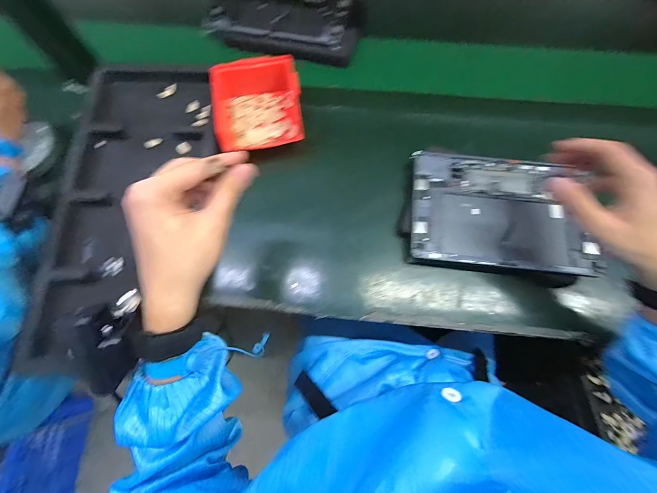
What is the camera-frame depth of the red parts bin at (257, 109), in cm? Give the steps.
Opposite edges: (251, 57), (262, 149)
Physical size across the view ≈ 15.1 cm
Size in pixels = √((262 - 251)² + (149 - 57)²) = 93 px
Focal length ≈ 290 px
Depth = focal length · physical size / size in pixels = 290 · 15.1 / 93 = 47.1 cm
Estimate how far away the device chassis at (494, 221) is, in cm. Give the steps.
Opposite edges: (408, 232), (601, 248)
Physical size across the view ≈ 27.6 cm
Size in pixels = √((601 - 408)² + (248 - 232)²) = 194 px
Depth = focal length · physical size / size in pixels = 290 · 27.6 / 194 = 41.3 cm
